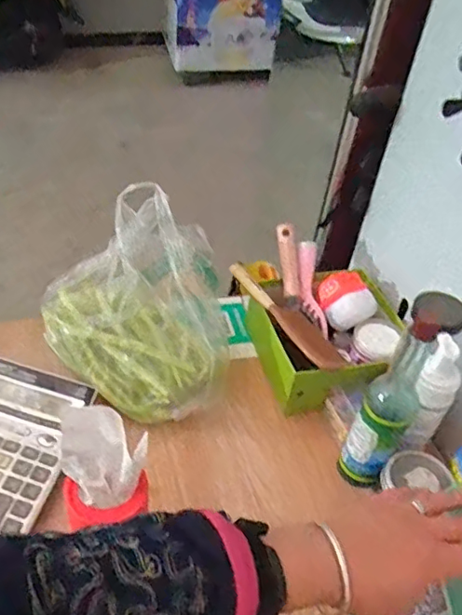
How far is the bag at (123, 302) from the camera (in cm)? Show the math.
Opposite edges: (58, 278), (203, 403)
Actual size ≈ 23.9 cm
Size in pixels = √((203 - 58)² + (403 - 278)²) = 191 px
Focal length ≈ 560 px
Depth = focal length × actual size / size in pixels = 560 × 23.9 / 191 = 70.1 cm
